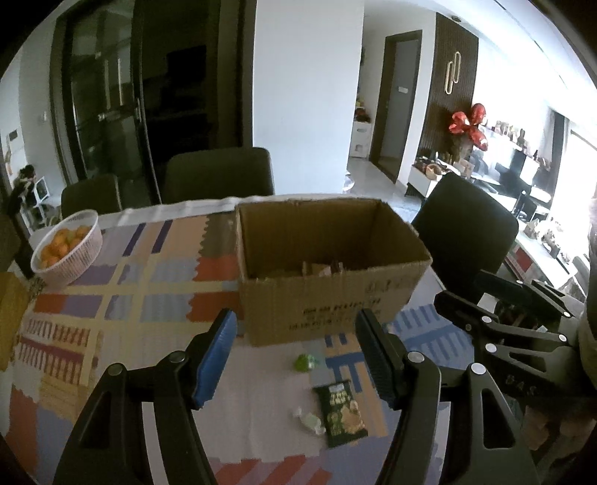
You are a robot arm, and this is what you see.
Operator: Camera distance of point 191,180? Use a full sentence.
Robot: The estimated depth of point 191,180 from the camera is 0.655 metres.
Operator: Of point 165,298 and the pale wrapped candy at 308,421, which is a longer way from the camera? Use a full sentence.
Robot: Between point 165,298 and the pale wrapped candy at 308,421, the more distant from the lens is point 165,298.
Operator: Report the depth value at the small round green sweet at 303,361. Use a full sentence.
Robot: The small round green sweet at 303,361 lies at roughly 0.266 metres from the camera.
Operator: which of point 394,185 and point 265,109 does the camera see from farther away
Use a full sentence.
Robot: Between point 394,185 and point 265,109, the more distant from the lens is point 394,185.
